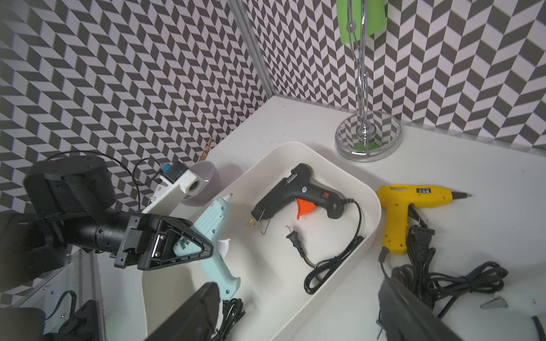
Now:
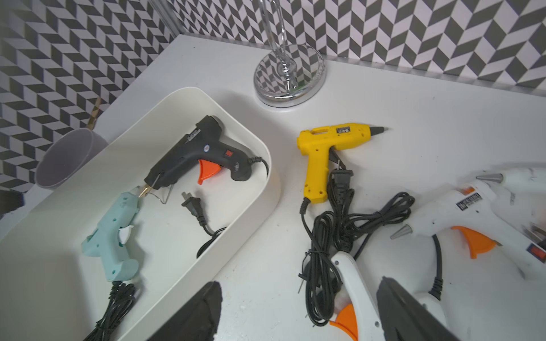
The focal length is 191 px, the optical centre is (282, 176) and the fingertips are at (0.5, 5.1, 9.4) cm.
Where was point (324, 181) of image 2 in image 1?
[404, 235]
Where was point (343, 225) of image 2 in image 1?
[426, 282]
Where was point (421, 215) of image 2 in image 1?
[518, 291]
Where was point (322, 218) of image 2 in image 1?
[402, 271]
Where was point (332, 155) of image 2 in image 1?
[411, 212]
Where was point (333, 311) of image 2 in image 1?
out of view
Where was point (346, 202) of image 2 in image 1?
[427, 259]
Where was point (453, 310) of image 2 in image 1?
out of view
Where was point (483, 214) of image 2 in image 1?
out of view
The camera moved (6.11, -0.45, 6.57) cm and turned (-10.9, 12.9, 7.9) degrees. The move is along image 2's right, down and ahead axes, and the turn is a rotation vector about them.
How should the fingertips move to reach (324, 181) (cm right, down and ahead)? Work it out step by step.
Match in image 1: (404, 235)
Lens distortion: small
Without the rotation = (404, 235) rotated by (10.9, -12.9, -7.9) degrees = (351, 181)
Shift in x = 351 - 324 = 27 px
Pixels from centre = 351 - 282 = 69 px
Depth = (focal length * move right - pixels from centre * move ahead) / shift = (191 * 6.11 - 69 * 6.57) / 27 = (1167.01 - 453.33) / 27 = 713.68 / 27 = 26.4 cm
Right of the camera = (x - centre x) * depth / focal length = (324 - 282) * 26.4 / 191 = 5.8 cm
Down from the camera = (y - centre y) * depth / focal length = (181 - 176) * 26.4 / 191 = 0.7 cm
From the fingertips = (right, down, depth) - fingertips = (5.8, 0.7, 26.4) - (0.5, 5.1, 9.4) = (5.3, -4.4, 17.0) cm
If I closed now, would that point be between the fingertips? no
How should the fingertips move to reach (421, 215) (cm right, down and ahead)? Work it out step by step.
Match in image 1: (518, 291)
Lens distortion: small
Without the rotation = (518, 291) rotated by (10.9, -12.9, -7.9) degrees = (429, 208)
Shift in x = 429 - 421 = 8 px, too small to triangulate
Estimated depth: about 22.8 cm
Right of the camera: about 16.6 cm
Down from the camera: about 4.4 cm
From the fingertips = (right, down, depth) - fingertips = (16.6, 4.4, 22.8) - (0.5, 5.1, 9.4) = (16.1, -0.7, 13.4) cm
If I closed now, would that point be between the fingertips? no
